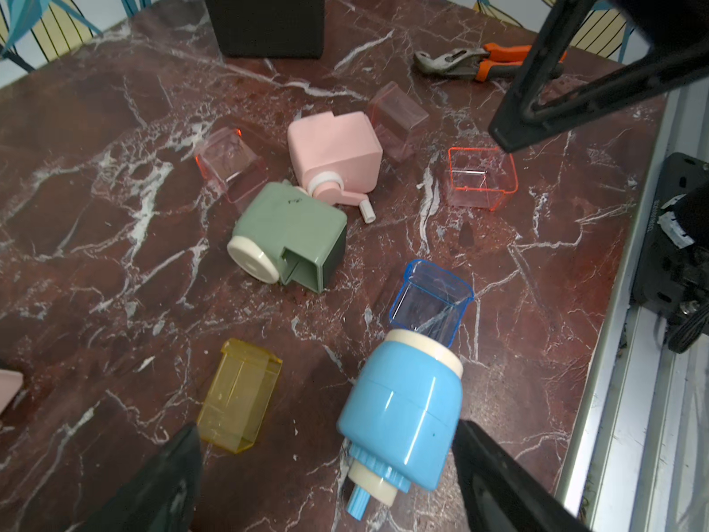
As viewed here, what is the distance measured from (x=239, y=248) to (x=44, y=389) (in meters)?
0.183

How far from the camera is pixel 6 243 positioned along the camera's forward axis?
0.836 ft

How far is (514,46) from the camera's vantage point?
0.455 meters

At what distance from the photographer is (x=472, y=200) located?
0.325 m

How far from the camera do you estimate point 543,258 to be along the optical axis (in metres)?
0.305

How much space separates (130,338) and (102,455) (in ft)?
0.258

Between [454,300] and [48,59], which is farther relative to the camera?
[48,59]

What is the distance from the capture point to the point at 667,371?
0.878 feet

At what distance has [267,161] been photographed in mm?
326

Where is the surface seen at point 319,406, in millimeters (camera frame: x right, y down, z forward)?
(-28, 101, 228)

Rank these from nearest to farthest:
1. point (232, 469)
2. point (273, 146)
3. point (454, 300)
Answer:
point (232, 469) < point (454, 300) < point (273, 146)

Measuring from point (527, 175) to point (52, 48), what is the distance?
26.05 inches

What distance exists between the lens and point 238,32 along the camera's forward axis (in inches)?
14.44

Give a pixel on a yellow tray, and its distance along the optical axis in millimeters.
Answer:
[238,398], 184 millimeters

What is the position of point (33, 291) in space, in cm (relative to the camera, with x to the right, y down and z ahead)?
(-28.6, 2.2, 23.9)

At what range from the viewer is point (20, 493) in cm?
18.3

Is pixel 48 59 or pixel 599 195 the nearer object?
pixel 599 195

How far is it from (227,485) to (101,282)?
0.197 metres
